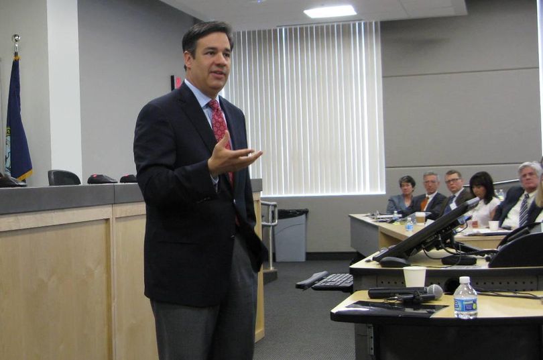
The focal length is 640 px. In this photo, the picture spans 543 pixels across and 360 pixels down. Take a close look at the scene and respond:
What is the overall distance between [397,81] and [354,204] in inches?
74.3

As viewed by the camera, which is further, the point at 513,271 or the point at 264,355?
the point at 264,355

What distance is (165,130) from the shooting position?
1.60 metres

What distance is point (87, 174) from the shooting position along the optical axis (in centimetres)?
666

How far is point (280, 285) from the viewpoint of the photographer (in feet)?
23.5

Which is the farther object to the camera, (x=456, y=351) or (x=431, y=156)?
(x=431, y=156)

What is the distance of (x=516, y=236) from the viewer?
2.62 meters

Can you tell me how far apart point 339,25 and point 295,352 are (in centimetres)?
628

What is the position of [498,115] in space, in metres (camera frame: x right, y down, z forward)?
(3.19, -0.90, 8.99)

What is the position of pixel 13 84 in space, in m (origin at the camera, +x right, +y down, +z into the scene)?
(-2.33, -0.86, 5.76)

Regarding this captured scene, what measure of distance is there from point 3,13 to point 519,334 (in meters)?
5.56

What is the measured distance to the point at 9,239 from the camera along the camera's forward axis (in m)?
2.04

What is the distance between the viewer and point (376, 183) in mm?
9445

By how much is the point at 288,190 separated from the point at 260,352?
217 inches

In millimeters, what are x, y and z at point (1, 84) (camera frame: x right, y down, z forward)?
(-2510, -892, 5953)

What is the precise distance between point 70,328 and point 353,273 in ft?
3.41

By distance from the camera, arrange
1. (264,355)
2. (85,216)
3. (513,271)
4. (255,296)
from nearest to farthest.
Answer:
(255,296) → (513,271) → (85,216) → (264,355)

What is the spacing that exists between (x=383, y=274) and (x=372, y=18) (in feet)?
23.3

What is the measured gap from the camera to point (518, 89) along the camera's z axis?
29.3 feet

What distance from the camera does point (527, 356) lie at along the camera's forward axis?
1.89m

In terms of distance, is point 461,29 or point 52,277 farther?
point 461,29

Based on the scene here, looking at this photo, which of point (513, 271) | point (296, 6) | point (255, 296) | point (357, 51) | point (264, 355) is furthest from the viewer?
point (357, 51)

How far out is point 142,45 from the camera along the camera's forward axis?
786 centimetres
